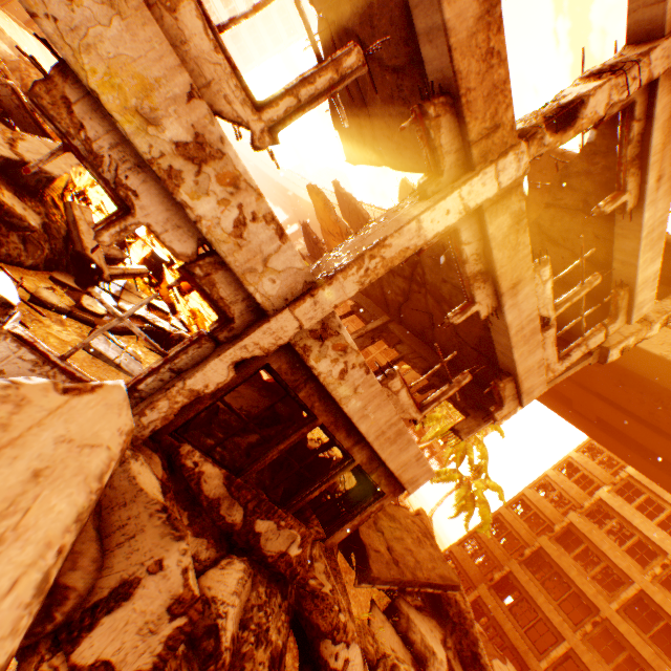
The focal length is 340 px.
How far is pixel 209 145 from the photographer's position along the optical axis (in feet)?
9.50

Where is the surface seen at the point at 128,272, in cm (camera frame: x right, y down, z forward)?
(-446, -137, 723)

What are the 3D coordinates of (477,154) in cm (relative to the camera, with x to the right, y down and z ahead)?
(167, -213, 395)

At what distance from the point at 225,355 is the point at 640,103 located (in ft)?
21.5

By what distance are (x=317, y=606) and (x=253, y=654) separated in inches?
42.2

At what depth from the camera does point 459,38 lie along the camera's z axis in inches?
129

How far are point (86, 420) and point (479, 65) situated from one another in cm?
491

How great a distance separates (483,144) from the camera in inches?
154

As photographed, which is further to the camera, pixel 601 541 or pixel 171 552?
pixel 601 541

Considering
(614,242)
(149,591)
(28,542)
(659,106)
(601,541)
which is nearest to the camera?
(28,542)

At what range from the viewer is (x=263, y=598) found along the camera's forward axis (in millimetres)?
4090

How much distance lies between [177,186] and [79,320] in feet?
13.3

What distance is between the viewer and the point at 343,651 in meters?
4.39

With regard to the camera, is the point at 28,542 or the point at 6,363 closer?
the point at 28,542

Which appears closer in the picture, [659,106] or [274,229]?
[274,229]

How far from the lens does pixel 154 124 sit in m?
2.69

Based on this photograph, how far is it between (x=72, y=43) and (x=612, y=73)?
5.83 meters

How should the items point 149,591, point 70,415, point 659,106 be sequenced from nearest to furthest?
1. point 70,415
2. point 149,591
3. point 659,106

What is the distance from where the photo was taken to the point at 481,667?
938 centimetres

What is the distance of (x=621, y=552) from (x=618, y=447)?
829 cm

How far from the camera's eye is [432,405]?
602cm

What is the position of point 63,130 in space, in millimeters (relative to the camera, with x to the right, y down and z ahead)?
(-2102, -1583, 2592)

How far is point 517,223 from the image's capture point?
15.4 ft
